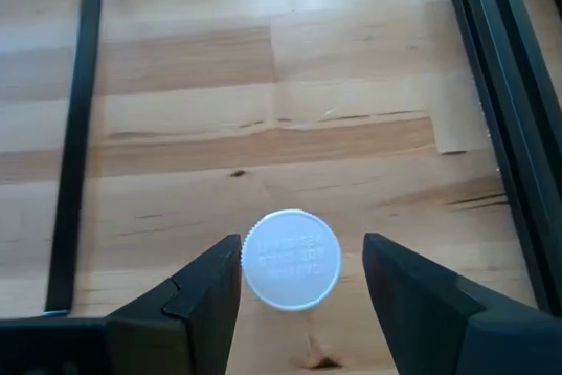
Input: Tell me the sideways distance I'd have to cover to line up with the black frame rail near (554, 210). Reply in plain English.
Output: Probably 10 cm right.
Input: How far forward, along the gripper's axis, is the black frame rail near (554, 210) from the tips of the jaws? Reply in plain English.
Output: 3 cm more.
